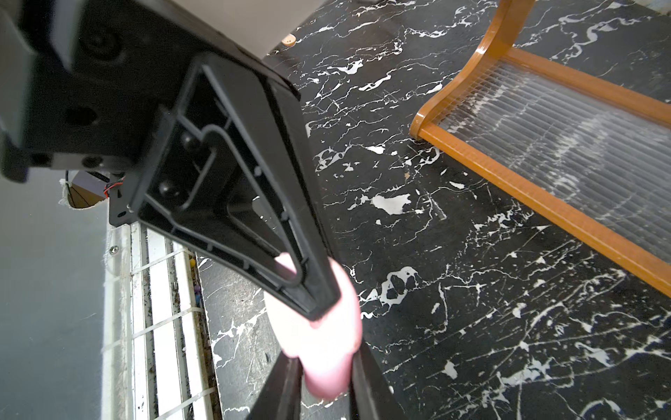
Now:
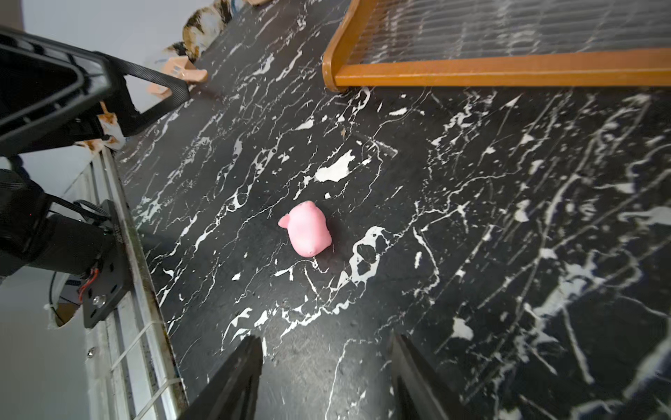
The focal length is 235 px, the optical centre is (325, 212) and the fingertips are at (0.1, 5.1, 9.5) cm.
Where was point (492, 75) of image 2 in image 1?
[539, 205]
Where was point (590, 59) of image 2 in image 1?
[605, 234]
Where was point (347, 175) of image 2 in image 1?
[400, 213]
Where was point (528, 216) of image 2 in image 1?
[521, 315]
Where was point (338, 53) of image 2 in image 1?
[432, 111]
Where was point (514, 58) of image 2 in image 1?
[557, 201]
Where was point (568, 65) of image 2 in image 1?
[590, 230]
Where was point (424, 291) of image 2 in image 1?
[432, 333]
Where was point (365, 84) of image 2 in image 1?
[439, 147]
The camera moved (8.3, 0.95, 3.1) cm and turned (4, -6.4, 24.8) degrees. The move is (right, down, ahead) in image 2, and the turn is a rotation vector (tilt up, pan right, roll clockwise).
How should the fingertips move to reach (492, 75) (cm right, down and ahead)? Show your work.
Same point in image 1: (539, 205)
Lens distortion: small
With the camera's turn undone = (539, 205) rotated by (-4, 6.4, -24.8) degrees = (566, 117)
Disparity in x = 566 - 492 = 74 px
Pixels from centre = 566 - 325 = 241 px
Depth = (focal length * move right - pixels from centre * move ahead) / disparity = (235 * 8.3 - 241 * 3.1) / 74 = (1950.5 - 747.1) / 74 = 1203.4 / 74 = 16.3 cm
Right of the camera ≈ 11.7 cm
Down from the camera ≈ -9.0 cm
Offset = (right, down, depth) - fingertips = (11.7, -9.0, 16.3) - (0.1, 5.1, 9.5) = (11.6, -14.1, 6.8) cm
Between the fingers? no
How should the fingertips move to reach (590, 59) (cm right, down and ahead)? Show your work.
Same point in image 1: (605, 234)
Lens distortion: small
With the camera's turn undone = (605, 234) rotated by (-4, 6.4, -24.8) degrees = (658, 111)
Disparity in x = 658 - 590 = 68 px
Pixels from centre = 658 - 325 = 333 px
Depth = (focal length * move right - pixels from centre * move ahead) / disparity = (235 * 8.3 - 333 * 3.1) / 68 = (1950.5 - 1032.3) / 68 = 918.2 / 68 = 13.5 cm
Right of the camera ≈ 15.3 cm
Down from the camera ≈ -8.2 cm
Offset = (right, down, depth) - fingertips = (15.3, -8.2, 13.5) - (0.1, 5.1, 9.5) = (15.2, -13.3, 4.0) cm
Between the fingers? no
